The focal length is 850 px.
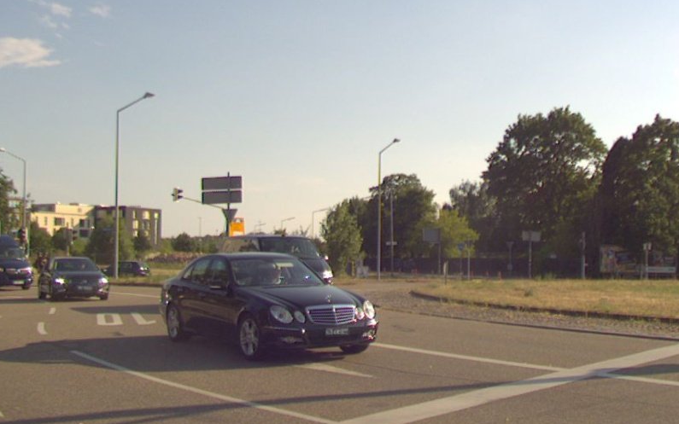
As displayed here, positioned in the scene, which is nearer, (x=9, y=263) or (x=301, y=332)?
(x=301, y=332)

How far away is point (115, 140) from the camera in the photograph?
4876 centimetres

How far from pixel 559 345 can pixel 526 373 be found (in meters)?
3.40

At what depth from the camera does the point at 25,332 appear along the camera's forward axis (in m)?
15.8

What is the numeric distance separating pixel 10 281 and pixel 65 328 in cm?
2516

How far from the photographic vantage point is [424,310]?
66.0 ft

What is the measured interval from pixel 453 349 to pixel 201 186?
2750 cm

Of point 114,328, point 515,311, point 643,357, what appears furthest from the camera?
point 515,311

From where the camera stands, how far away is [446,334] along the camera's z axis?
14769 mm

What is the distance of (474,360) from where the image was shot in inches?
443

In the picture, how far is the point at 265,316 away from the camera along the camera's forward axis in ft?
38.0

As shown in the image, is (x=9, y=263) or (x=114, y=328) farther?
(x=9, y=263)

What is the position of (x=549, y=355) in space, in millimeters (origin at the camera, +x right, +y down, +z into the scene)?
(2938, 1949, 11800)

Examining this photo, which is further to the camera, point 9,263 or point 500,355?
point 9,263

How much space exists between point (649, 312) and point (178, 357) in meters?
10.0

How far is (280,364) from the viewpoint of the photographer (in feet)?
35.8

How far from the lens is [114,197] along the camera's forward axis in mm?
48515

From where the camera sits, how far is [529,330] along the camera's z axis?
51.0 feet

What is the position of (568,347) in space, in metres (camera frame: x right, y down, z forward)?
(3.46, 1.99, 12.77)

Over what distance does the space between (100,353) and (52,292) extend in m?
16.8

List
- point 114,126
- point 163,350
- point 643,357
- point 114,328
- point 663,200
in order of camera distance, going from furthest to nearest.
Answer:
point 663,200 > point 114,126 > point 114,328 > point 163,350 > point 643,357

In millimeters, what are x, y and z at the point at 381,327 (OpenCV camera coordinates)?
(803, 2155, 16217)

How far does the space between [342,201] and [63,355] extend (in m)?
60.0
